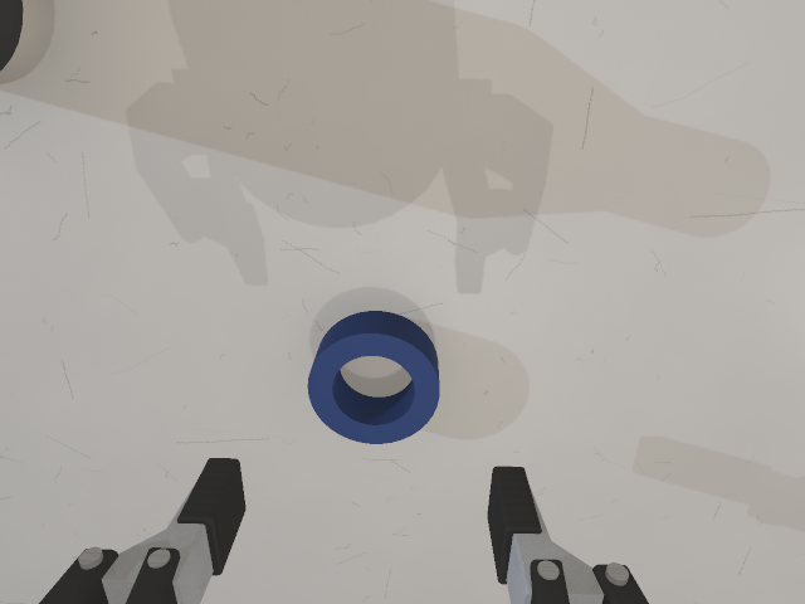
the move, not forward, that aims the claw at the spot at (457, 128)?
Move 2.8cm to the right and 9.1cm up.

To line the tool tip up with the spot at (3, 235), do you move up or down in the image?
Move up in the image.

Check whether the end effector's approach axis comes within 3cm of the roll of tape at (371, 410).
yes

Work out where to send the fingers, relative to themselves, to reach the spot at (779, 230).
To get to the spot at (779, 230): 14.6cm to the right, 5.6cm up and 7.1cm forward.

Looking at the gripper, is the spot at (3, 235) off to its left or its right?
Should be left.

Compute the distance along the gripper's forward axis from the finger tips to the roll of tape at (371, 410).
I'd say 6.4cm.

